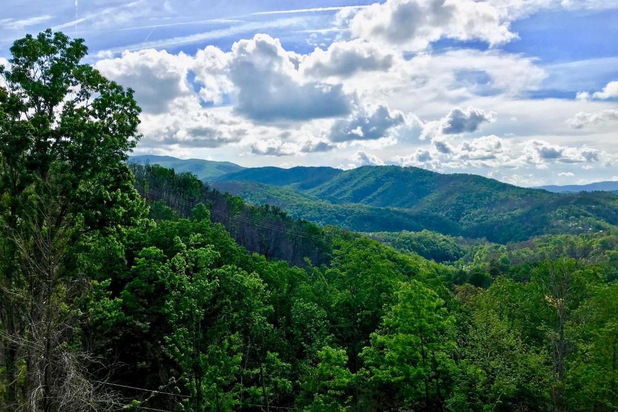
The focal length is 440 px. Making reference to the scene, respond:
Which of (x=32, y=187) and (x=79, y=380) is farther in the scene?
(x=32, y=187)

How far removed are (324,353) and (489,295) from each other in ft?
82.5

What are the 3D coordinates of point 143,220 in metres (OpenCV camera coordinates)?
(-9.17, 0.80, 24.41)

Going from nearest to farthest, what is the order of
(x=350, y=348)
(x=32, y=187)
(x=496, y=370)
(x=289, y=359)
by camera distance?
(x=32, y=187) → (x=496, y=370) → (x=289, y=359) → (x=350, y=348)

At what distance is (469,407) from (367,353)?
6623 mm

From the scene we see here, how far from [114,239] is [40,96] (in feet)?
25.9

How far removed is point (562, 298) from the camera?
28031 millimetres

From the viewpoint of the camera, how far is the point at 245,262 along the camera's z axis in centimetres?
3538

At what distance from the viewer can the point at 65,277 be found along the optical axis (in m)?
18.5

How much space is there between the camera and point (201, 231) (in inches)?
1462

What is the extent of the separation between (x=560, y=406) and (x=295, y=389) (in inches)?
684

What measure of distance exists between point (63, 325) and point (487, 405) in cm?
2034

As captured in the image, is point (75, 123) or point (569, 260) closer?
point (75, 123)

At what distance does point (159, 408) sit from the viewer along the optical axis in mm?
26844

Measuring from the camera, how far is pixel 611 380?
85.3ft

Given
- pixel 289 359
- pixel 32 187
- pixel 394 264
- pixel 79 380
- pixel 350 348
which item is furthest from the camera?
pixel 394 264

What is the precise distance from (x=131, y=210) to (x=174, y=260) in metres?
4.10

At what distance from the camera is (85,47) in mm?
20734

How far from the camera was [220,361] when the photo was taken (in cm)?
2070

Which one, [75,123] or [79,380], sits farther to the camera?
[75,123]

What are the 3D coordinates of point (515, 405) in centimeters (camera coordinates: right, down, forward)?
(1303, 1263, 2777)

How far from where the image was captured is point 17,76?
19234 mm

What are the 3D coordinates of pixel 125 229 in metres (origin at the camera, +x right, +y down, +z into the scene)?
(-9.26, 1.19, 22.20)
